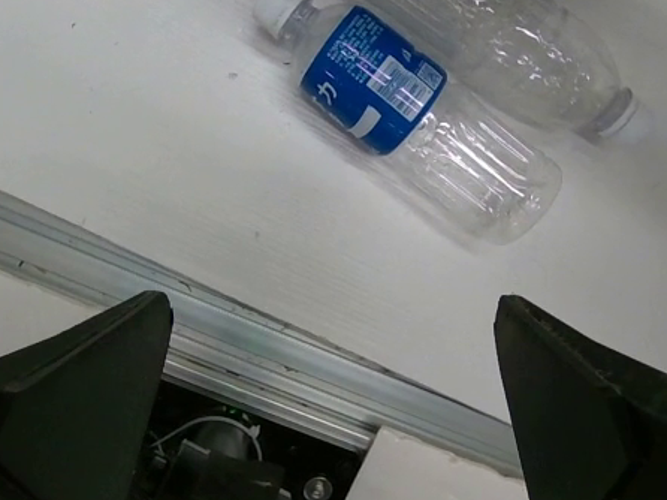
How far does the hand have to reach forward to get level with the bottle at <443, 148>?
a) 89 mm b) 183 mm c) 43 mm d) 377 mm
b
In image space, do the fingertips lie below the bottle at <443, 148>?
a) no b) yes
b
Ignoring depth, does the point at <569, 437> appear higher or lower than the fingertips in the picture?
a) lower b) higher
a
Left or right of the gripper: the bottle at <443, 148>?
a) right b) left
a
